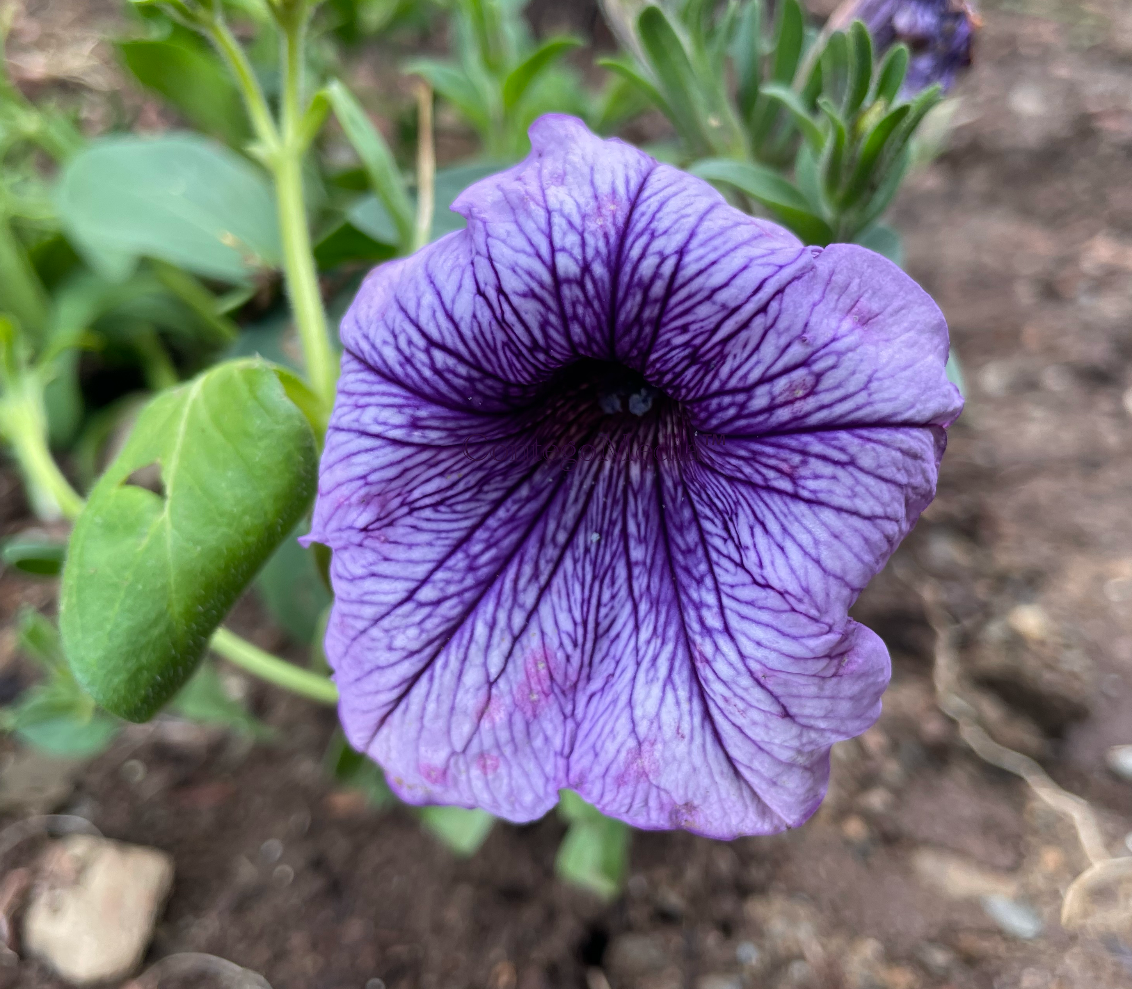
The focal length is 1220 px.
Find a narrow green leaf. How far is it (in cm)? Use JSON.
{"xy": [182, 532], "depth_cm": 12.2}
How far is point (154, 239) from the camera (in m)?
0.18
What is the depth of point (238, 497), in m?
0.12
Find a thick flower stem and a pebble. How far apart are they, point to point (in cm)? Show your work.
Thick flower stem: at (286, 191), depth ≈ 14.7 cm
Pebble: at (96, 908), depth ≈ 16.4 cm
Gap in the image plane ≈ 9.7 cm
Depth gap = 16.4 - 14.7 = 1.7 cm
Distance = √(gap in the image plane² + depth gap²) = √(9.7² + 1.7²) = 9.8 cm
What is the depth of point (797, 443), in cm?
11.2
